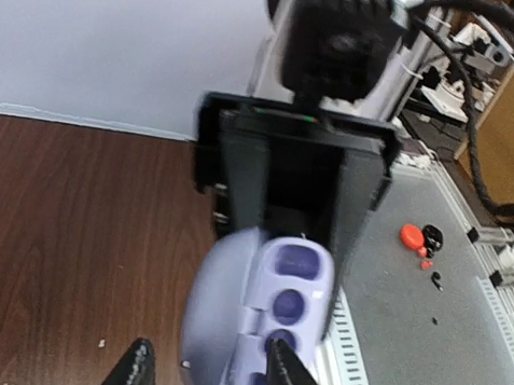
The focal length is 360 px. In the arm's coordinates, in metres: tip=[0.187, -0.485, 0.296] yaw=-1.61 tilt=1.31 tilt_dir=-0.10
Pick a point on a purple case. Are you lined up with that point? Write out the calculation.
Purple case: at (260, 290)
Spot straight below the gripper: (202, 367)
Offset right in the picture: about 0.017 m
Offset up in the picture: about 0.025 m
Picture right, in the arm's axes = (cos(yaw), sin(yaw)) = (cos(-1.61), sin(-1.61)) = (-0.039, -0.999)
Picture up, in the arm's axes = (-sin(yaw), cos(yaw)) = (0.999, -0.039)
Move = offset right * picture right + offset up * picture up = 0.017 * (-0.039, -0.999) + 0.025 * (0.999, -0.039) = (0.024, -0.018) m
Target = tip + move = (0.187, -0.485) + (0.024, -0.018) = (0.211, -0.503) m
Length of the move = sqrt(0.024^2 + (-0.018)^2) = 0.030 m
Lined up (within 0.02 m)? 0.030 >= 0.02, so no
